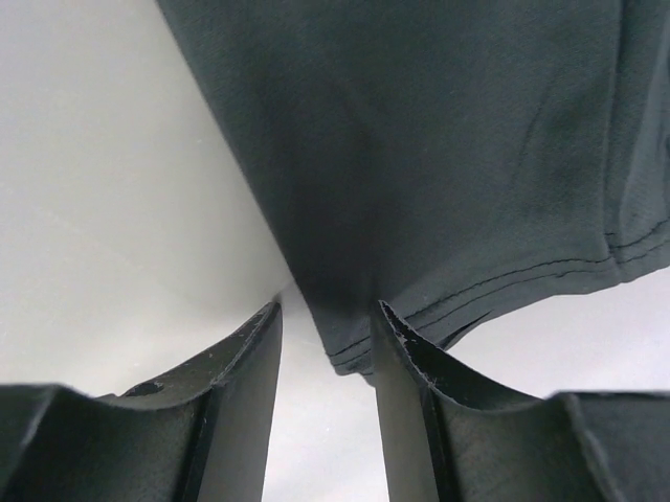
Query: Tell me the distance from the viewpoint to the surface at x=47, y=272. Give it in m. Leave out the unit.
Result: 0.122
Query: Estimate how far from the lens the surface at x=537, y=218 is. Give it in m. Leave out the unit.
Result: 0.140
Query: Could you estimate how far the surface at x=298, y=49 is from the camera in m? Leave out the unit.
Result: 0.099
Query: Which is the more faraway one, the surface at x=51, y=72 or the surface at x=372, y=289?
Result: surface at x=372, y=289
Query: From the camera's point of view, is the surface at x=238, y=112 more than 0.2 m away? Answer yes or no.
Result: No.
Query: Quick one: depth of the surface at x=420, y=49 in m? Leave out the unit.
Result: 0.105
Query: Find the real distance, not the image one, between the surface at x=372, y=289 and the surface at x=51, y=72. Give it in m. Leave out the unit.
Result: 0.111
